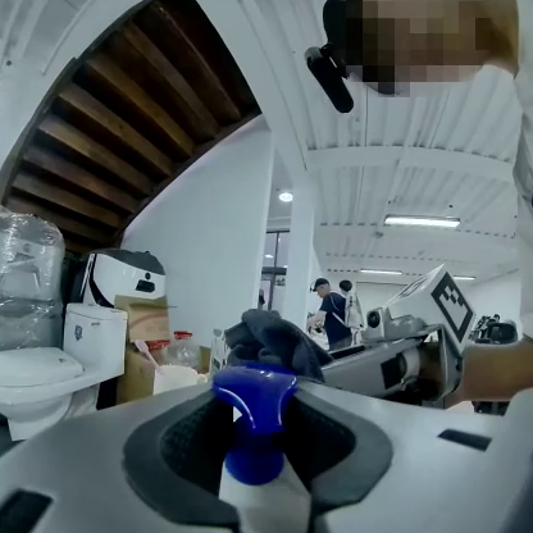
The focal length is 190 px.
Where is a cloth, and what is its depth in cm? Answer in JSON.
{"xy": [264, 337], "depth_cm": 13.6}
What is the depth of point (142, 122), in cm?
113.7
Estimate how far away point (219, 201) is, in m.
1.51
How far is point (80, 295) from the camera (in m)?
1.10
